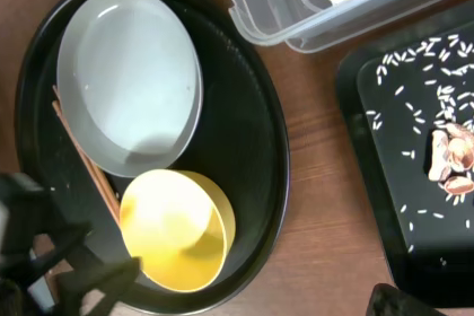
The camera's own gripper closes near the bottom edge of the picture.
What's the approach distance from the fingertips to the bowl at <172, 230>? 10.2 inches.
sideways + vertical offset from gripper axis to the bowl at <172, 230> Left by 0.9 inches and down by 6.1 inches.
